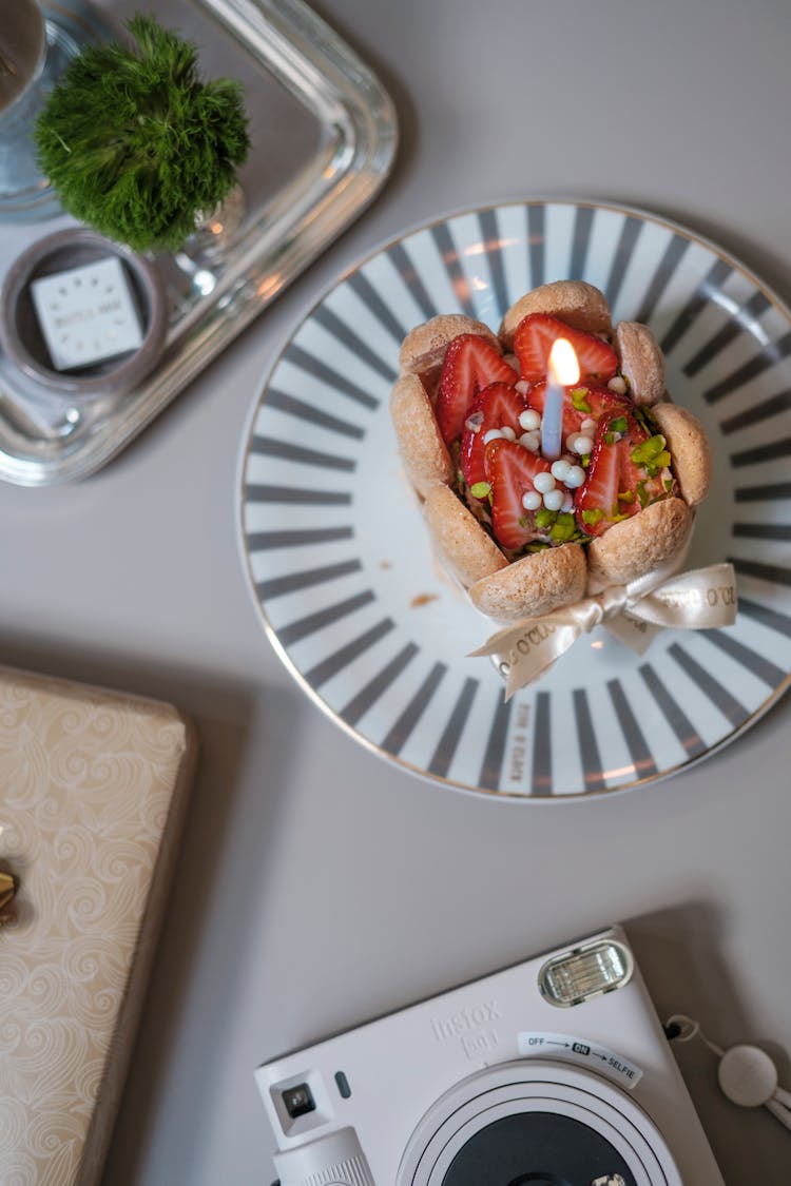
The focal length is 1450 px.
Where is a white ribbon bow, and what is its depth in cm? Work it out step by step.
Position in the image: (619, 618)
Opposite edges: (473, 654), (735, 585)
Span in the image = √((735 - 473)² + (654 - 585)²) = 271 px
Actual span ≈ 9.0 cm
Depth = focal length · actual span / span in the image = 1450 · 9.0 / 271 = 48.2 cm
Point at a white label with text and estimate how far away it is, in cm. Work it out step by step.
Position in the image: (580, 1054)
Opposite edges: (517, 1035), (641, 1074)
Span in the image = √((641 - 517)² + (1074 - 1035)²) = 130 px
Actual span ≈ 4.5 cm
Depth = focal length · actual span / span in the image = 1450 · 4.5 / 130 = 50.2 cm
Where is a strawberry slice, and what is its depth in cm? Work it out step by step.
Position in the image: (621, 473)
Opposite edges: (592, 533), (644, 428)
Span in the image = √((644 - 592)² + (533 - 428)²) = 117 px
Actual span ≈ 3.7 cm
Depth = focal length · actual span / span in the image = 1450 · 3.7 / 117 = 45.9 cm
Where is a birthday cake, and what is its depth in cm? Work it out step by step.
Position in the image: (546, 451)
Opposite edges: (464, 315), (625, 584)
Span in the image = √((625 - 464)² + (584 - 315)²) = 313 px
Actual span ≈ 9.9 cm
Depth = focal length · actual span / span in the image = 1450 · 9.9 / 313 = 45.9 cm
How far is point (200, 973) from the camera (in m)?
0.549
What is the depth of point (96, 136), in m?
0.511
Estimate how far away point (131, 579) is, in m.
0.560
